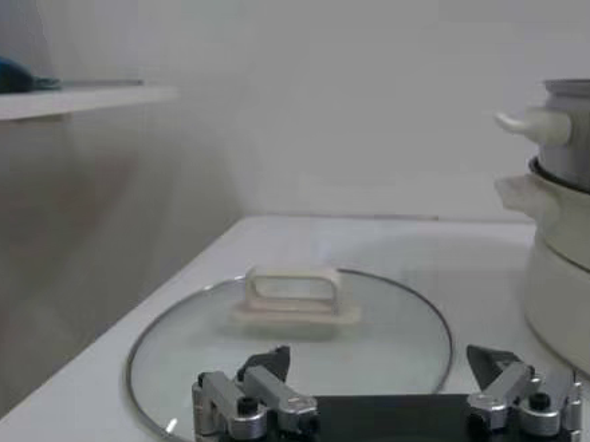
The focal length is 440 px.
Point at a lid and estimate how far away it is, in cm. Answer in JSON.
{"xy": [362, 331], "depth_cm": 41.3}
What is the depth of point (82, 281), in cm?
85.7
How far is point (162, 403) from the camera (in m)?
0.325
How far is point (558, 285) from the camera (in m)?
0.357
